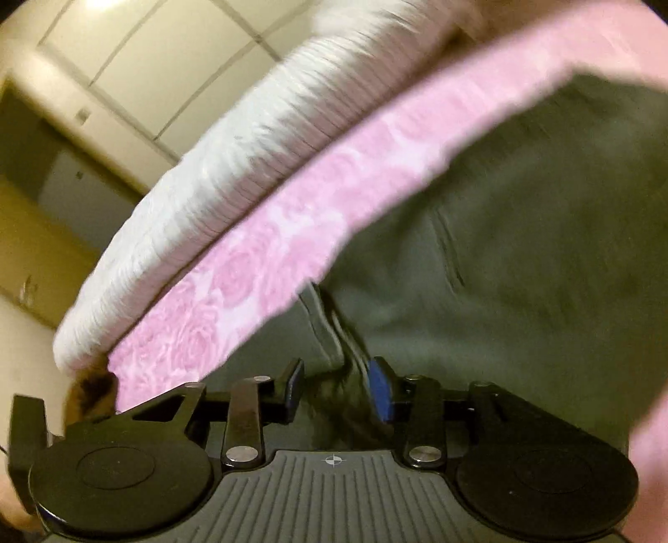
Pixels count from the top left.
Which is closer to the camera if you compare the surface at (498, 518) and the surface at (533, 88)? surface at (498, 518)
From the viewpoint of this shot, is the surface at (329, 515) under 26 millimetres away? No
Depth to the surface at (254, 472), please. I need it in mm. 52
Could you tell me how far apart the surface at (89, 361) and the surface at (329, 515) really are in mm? 798
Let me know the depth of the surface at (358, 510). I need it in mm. 43
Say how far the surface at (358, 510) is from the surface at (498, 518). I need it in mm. 25
